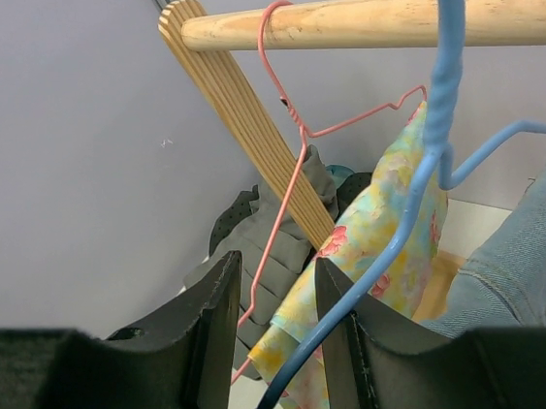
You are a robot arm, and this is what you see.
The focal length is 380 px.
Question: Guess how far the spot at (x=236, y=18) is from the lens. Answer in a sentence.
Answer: In camera coordinates, the spot at (x=236, y=18) has a depth of 29.0 centimeters.

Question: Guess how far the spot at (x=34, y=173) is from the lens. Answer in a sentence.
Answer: In camera coordinates, the spot at (x=34, y=173) has a depth of 70.6 centimeters.

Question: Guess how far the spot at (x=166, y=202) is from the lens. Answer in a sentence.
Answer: In camera coordinates, the spot at (x=166, y=202) has a depth of 91.5 centimeters.

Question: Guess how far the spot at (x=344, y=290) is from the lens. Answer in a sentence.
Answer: In camera coordinates, the spot at (x=344, y=290) has a depth of 10.7 centimeters.

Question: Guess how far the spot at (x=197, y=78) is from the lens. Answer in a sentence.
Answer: In camera coordinates, the spot at (x=197, y=78) has a depth of 37.0 centimeters.

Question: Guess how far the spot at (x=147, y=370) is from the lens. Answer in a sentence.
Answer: In camera coordinates, the spot at (x=147, y=370) has a depth of 4.7 centimeters.

